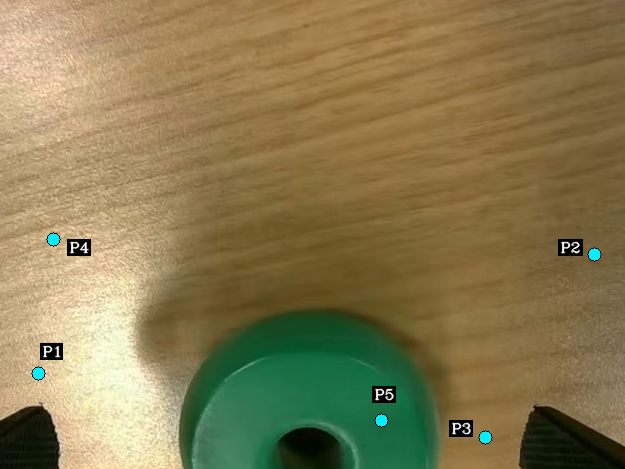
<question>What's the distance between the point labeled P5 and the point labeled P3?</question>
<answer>The point labeled P3 lies at a distance from the point labeled P5 of about 3.9 centimeters.</answer>
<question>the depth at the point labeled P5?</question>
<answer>Seen from the camera, the point labeled P5 lies at a depth of 9.8 centimeters.</answer>
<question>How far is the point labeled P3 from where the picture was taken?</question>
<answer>From the lens, the point labeled P3 is about 12.0 centimeters away.</answer>
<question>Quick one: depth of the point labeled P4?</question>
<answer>From the lens, the point labeled P4 is about 11.3 centimeters away.</answer>
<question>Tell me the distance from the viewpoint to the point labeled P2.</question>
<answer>From the viewpoint of this photo, the point labeled P2 is 11.3 centimeters away.</answer>
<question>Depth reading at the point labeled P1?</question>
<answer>The point labeled P1 sits 11.8 centimeters from the camera.</answer>
